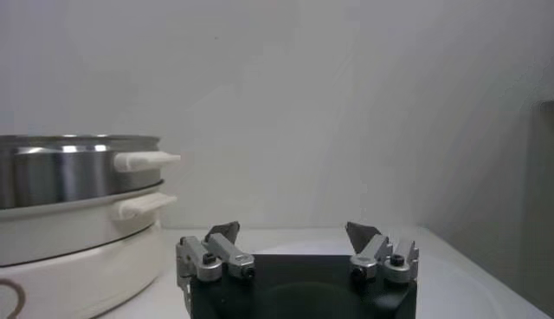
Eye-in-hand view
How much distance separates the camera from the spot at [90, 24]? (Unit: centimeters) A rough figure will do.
72 cm
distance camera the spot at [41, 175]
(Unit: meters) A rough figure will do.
0.30 m
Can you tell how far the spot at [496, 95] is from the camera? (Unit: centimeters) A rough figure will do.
65 cm
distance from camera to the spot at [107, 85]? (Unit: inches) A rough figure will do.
28 in
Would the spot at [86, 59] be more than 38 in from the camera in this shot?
no
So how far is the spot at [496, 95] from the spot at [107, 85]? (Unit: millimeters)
944 mm
